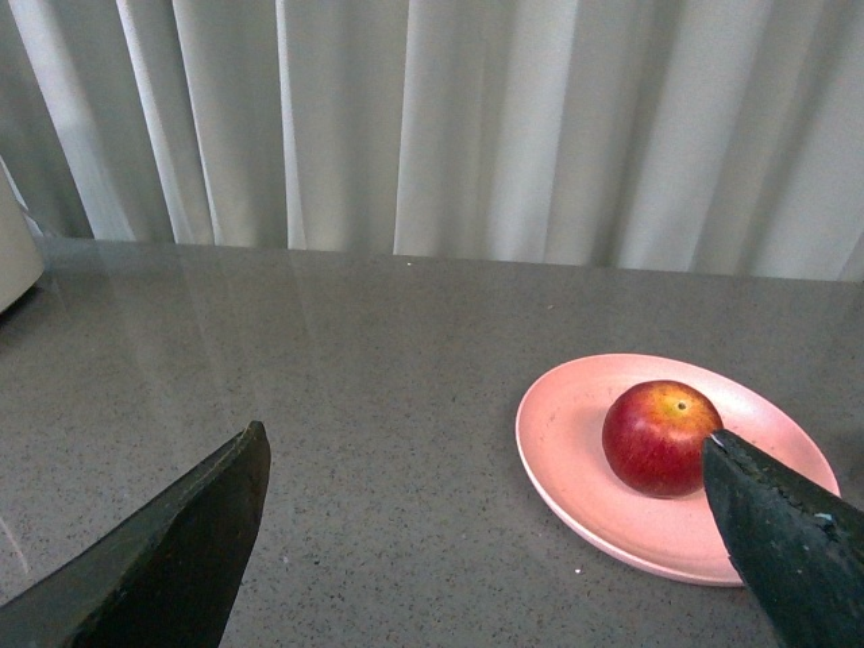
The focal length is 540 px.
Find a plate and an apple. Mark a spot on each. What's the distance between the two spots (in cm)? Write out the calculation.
Plate: pixel (655, 550), depth ≈ 35.0 cm
Apple: pixel (658, 424), depth ≈ 35.4 cm
Offset in the image plane ≈ 8.2 cm
Depth offset = 35.4 - 35.0 = 0.4 cm
Distance = sqrt(offset in the image plane^2 + depth offset^2) = sqrt(8.2^2 + 0.4^2) = 8.2 cm
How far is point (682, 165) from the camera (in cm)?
64.0
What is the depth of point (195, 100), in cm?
65.0
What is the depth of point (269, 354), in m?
0.550
